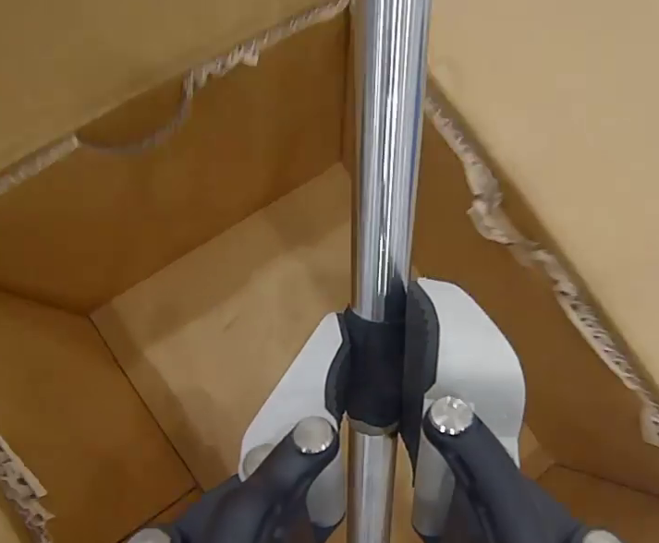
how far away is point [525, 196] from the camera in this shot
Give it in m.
0.193 meters

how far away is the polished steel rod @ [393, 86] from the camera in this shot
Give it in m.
0.094 meters

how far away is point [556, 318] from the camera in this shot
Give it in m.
0.198 meters

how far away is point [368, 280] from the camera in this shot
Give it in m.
0.111 meters

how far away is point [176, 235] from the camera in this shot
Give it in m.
0.315 meters

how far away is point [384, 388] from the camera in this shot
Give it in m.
0.120 meters

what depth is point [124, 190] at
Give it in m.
0.249 meters

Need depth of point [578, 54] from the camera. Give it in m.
0.201 meters

